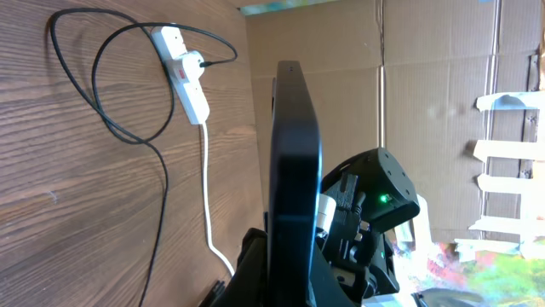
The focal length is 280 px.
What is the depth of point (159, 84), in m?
0.516
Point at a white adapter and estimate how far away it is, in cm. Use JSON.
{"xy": [182, 60], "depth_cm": 50.8}
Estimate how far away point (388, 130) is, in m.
0.906
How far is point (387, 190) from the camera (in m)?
0.239
